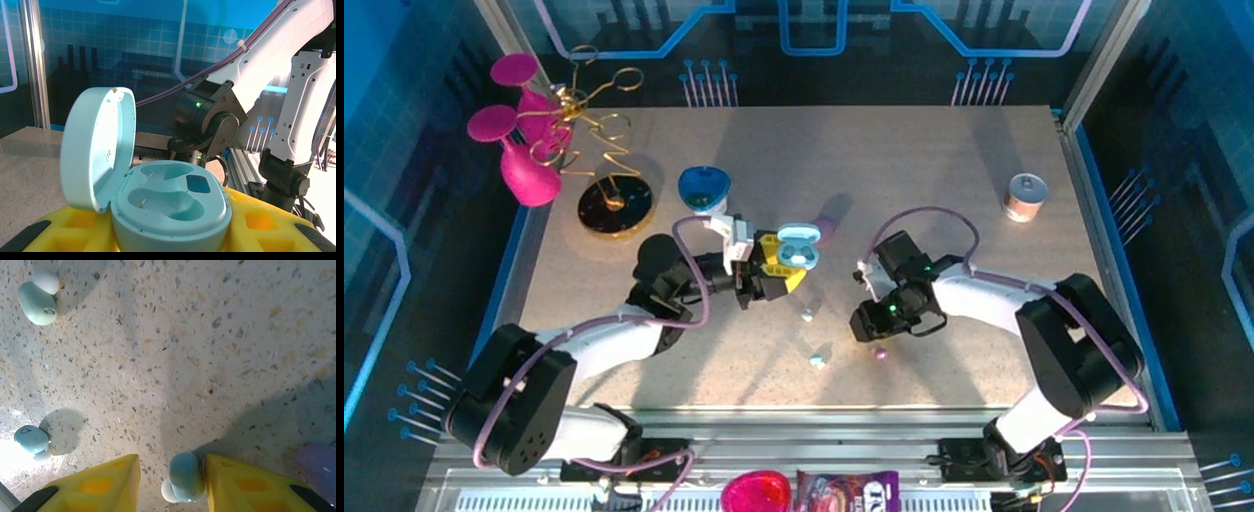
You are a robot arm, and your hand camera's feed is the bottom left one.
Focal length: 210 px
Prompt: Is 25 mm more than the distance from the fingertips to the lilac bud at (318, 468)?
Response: nope

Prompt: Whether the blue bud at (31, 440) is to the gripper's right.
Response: nope

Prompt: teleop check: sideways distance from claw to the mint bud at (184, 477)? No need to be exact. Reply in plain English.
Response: The horizontal offset in the image from the tool tip to the mint bud at (184, 477) is 5 mm right.

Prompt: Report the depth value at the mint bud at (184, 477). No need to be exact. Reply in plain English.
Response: In camera coordinates, the mint bud at (184, 477) has a depth of 90 mm.

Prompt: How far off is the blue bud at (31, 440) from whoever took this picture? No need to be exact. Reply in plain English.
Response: From the viewpoint of this photo, the blue bud at (31, 440) is 127 mm away.

